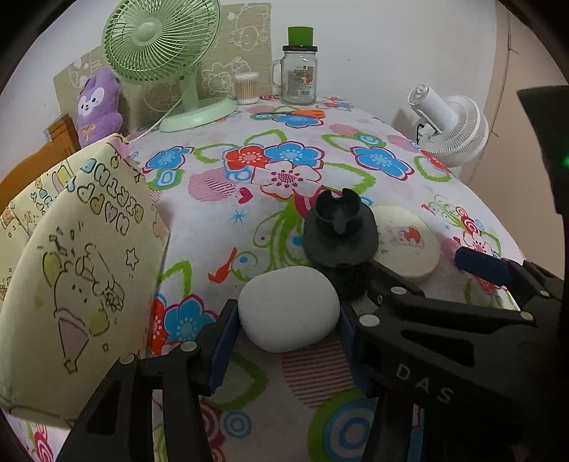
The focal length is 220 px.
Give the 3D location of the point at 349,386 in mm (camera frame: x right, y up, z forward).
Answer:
(34, -74, 97)

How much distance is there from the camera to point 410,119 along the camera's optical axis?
625 millimetres

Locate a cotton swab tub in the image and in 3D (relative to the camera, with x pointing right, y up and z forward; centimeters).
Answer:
(245, 87), at (-9.0, 35.7, 38.2)

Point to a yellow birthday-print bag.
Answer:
(71,267)

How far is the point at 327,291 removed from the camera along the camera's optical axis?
0.11 meters

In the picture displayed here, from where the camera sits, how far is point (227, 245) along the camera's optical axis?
0.519ft

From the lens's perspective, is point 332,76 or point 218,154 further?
point 332,76

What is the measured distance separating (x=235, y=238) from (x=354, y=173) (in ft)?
0.47

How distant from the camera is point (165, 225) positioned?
17.3cm

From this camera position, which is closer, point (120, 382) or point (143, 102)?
point (120, 382)

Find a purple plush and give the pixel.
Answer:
[97,103]

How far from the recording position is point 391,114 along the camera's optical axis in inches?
23.77

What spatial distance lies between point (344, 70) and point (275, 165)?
1.672ft

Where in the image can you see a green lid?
[300, 37]

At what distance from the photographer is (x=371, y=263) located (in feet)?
0.39

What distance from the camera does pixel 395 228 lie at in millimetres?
156

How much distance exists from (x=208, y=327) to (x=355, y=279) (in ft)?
0.29

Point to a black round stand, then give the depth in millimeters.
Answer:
(339, 231), 142 millimeters

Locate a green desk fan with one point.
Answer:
(160, 53)

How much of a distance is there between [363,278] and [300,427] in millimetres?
94

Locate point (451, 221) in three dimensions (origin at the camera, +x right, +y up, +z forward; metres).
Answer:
(0.167, 0.027, 0.175)

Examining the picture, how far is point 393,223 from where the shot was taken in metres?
0.16

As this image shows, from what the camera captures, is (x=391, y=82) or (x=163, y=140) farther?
(x=391, y=82)
